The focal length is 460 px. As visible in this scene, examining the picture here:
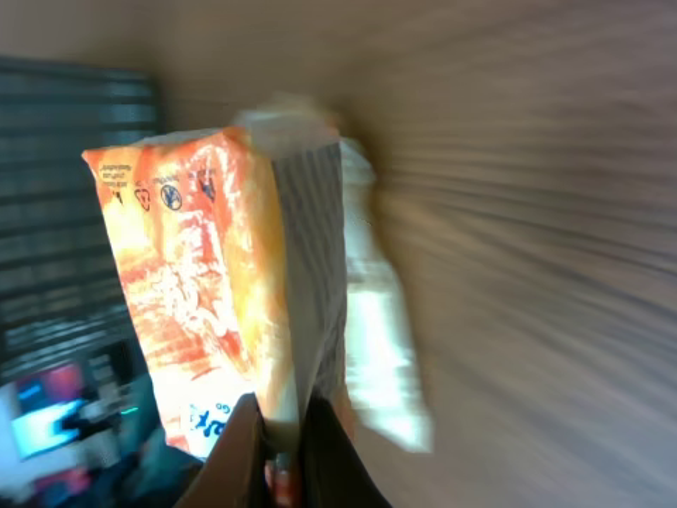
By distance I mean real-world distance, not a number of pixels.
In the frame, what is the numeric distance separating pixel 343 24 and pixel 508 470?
25.6 centimetres

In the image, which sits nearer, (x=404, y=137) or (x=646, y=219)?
(x=646, y=219)

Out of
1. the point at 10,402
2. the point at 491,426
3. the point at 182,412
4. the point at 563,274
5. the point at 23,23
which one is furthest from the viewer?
the point at 10,402

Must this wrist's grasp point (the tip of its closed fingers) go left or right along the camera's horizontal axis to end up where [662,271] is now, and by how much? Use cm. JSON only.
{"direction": "right", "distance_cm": 11.4}

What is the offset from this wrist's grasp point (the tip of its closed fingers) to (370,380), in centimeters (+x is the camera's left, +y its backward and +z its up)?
(-2.7, -18.8, -4.3)

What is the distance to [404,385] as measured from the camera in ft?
0.87

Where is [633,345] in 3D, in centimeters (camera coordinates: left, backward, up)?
(-10.3, -16.9, -3.2)

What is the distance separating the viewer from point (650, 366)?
0.544ft

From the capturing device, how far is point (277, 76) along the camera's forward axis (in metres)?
0.35

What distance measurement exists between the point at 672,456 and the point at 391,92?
0.20 meters

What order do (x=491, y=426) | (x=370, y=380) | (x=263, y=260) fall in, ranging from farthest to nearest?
(x=370, y=380) → (x=491, y=426) → (x=263, y=260)

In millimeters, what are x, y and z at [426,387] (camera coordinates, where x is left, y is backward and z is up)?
(-49, -264, -75)

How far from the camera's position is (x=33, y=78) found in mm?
464

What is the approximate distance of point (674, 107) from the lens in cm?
14.8

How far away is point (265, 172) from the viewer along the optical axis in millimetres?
72

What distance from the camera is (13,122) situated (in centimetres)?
45.8

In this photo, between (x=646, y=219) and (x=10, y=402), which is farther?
(x=10, y=402)

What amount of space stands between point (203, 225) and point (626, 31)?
5.96 inches

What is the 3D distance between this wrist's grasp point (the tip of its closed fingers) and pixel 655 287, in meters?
0.13

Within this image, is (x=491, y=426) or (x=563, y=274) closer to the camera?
(x=563, y=274)

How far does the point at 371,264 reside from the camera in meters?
0.26

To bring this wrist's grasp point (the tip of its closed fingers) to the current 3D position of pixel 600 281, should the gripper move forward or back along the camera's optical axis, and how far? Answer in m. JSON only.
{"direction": "forward", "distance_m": 0.081}

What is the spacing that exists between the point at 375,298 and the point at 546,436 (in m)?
0.11

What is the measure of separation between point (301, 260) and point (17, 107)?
532 mm

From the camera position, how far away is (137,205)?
0.316 ft

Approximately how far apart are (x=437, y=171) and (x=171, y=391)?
16.6 cm

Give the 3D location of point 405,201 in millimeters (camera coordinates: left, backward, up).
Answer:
(-36, -253, 29)
